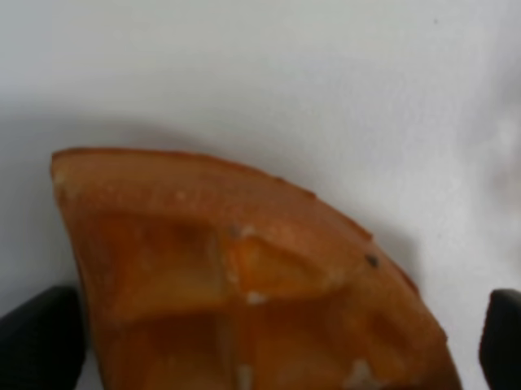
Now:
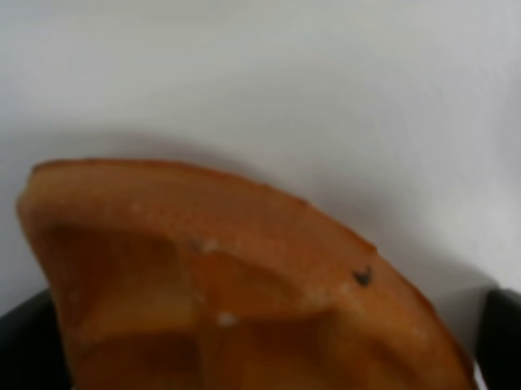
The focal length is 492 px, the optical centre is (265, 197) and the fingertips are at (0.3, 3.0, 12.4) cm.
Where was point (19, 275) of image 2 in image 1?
[21, 274]
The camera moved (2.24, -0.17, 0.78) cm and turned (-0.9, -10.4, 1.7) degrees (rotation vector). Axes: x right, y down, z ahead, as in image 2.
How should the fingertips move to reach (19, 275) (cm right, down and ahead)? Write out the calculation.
Match in image 1: (21, 274)
Lens distortion: small
Corrected for the turn = (21, 274) rotated by (0.9, 10.4, -1.7) degrees = (127, 267)
Shift in x = 127 − 19 = 108 px
Pixels from centre = 127 − 265 = -138 px
Depth = (focal length × move right − pixels from centre × move ahead) / shift = (492 × 2.24 − (-138) × 0.78) / 108 = (1102.08 − (-107.64)) / 108 = 1209.72 / 108 = 11.2 cm
Right of the camera = (x − centre x) × depth / focal length = (19 − 265) × 11.2 / 492 = -5.6 cm
Down from the camera = (y − centre y) × depth / focal length = (275 − 197) × 11.2 / 492 = 1.8 cm
From the fingertips = (right, down, depth) − fingertips = (-5.6, 1.8, 11.2) − (0.3, 3.0, 12.4) = (-5.9, -1.2, -1.2) cm
Would closing now pinch that exact spot? no
